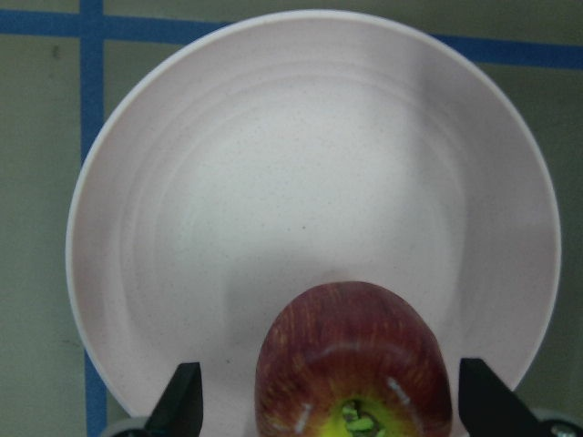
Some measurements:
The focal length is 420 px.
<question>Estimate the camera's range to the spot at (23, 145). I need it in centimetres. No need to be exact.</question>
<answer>roughly 19 centimetres</answer>
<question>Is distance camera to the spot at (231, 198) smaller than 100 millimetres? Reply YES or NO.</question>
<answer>NO</answer>
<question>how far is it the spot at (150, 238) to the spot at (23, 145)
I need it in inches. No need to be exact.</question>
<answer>roughly 3 inches</answer>
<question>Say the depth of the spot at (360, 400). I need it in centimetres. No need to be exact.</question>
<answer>roughly 13 centimetres</answer>
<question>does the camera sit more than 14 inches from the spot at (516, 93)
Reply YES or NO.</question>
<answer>NO</answer>
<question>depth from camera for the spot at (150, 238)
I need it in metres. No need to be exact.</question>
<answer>roughly 0.19 metres</answer>
